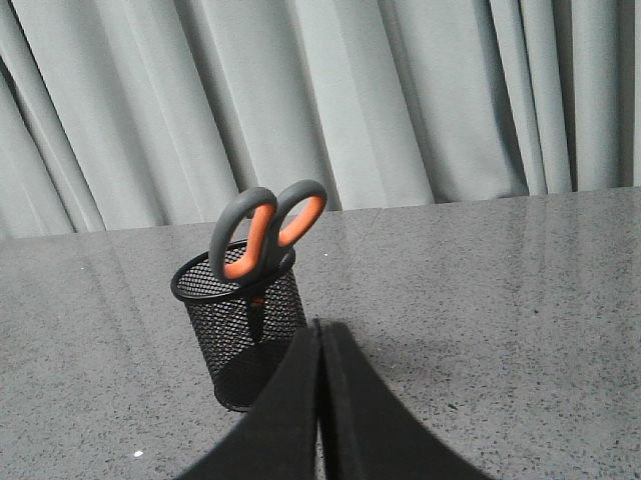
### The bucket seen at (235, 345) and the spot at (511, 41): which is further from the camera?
spot at (511, 41)

